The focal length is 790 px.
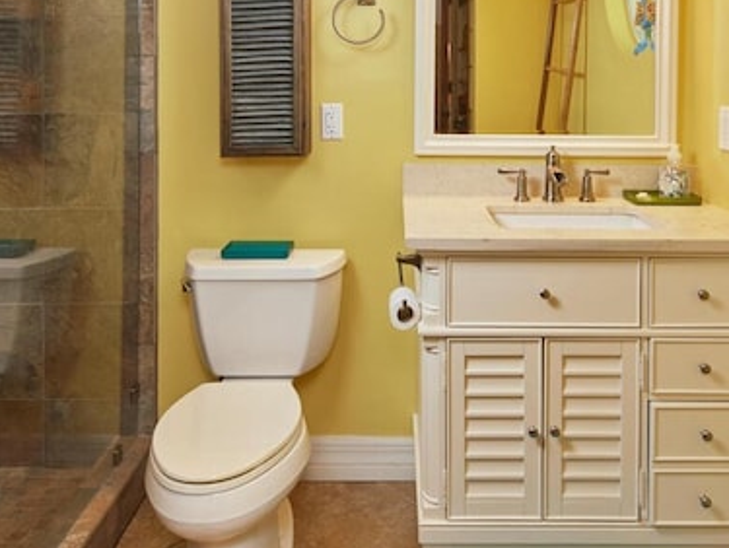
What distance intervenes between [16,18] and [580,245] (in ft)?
5.03

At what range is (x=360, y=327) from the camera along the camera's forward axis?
2.47 m

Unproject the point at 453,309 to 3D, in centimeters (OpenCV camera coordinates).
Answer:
(20, 8, 177)

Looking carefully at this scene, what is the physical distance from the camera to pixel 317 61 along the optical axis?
2.32m

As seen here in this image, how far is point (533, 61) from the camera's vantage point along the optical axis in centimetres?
226

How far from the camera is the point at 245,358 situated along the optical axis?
2.23 meters

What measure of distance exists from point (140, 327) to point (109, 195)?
43 centimetres

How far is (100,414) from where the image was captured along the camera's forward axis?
2.37 m

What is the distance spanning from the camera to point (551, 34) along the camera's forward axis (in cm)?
224

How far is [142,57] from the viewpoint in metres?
2.34

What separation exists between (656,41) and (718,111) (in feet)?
1.04

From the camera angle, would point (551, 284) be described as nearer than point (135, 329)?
Yes

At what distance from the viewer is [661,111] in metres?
2.31

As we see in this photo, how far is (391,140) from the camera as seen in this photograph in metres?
2.36

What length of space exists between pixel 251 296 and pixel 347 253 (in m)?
0.36

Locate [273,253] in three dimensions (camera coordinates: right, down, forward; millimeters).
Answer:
(-258, -60, 2249)

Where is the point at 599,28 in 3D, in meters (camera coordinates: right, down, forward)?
(0.70, -0.73, 2.25)

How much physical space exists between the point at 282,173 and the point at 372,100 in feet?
1.16

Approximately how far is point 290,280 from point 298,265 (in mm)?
48

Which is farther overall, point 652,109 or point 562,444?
point 652,109

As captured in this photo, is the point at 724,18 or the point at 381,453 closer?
the point at 724,18
